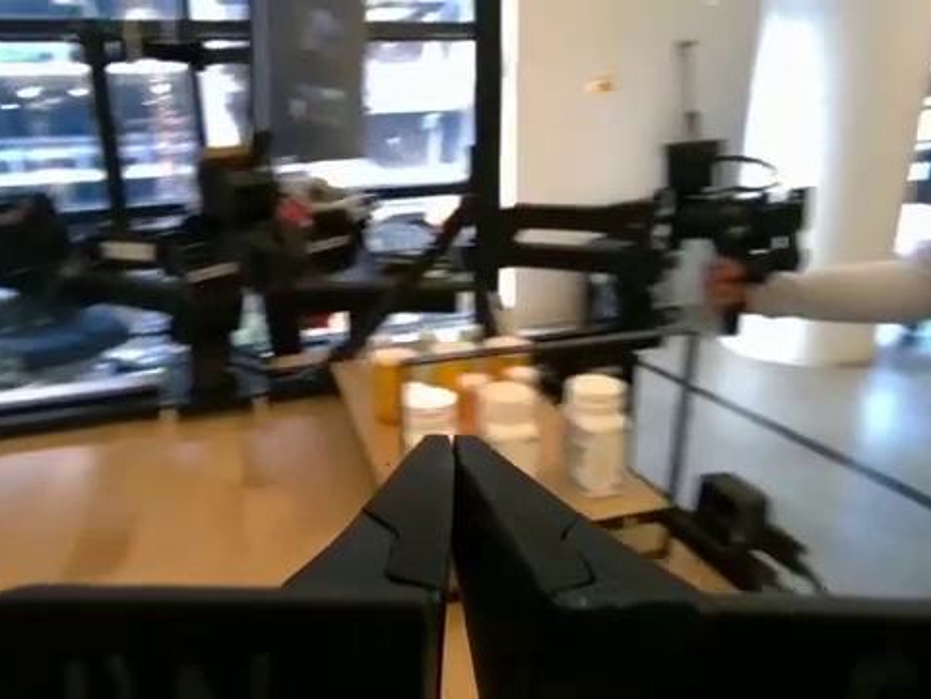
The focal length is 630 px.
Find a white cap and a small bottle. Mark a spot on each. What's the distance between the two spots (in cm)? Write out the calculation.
White cap: at (509, 399), depth: about 45.1 cm
Small bottle: at (431, 404), depth: about 44.6 cm
Gap across the image: about 5.6 cm
Depth gap = 45.1 - 44.6 = 0.5 cm
Straight-line distance = sqrt(gap across the image^2 + depth gap^2) = sqrt(5.6^2 + 0.5^2) = 5.6 cm
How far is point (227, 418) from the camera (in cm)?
75.3
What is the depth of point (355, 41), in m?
1.374
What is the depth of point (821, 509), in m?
1.971
